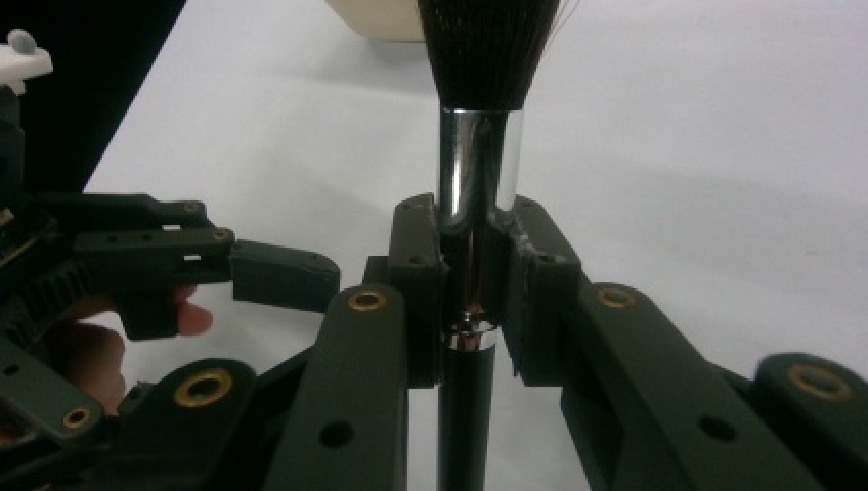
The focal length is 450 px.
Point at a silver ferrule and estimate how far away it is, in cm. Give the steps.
Pixel: (480, 134)
Edge pixels: (476, 225), (481, 110)
Size in pixels = √((481 - 476)² + (225 - 110)²) = 115 px
True size ≈ 2.2 cm
Distance from the camera = focal length · true size / size in pixels = 450 · 2.2 / 115 = 8.6 cm
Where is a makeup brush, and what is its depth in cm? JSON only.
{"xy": [486, 35], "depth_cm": 7.1}
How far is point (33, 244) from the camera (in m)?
0.139
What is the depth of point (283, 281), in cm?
16.3
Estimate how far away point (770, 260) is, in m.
0.138
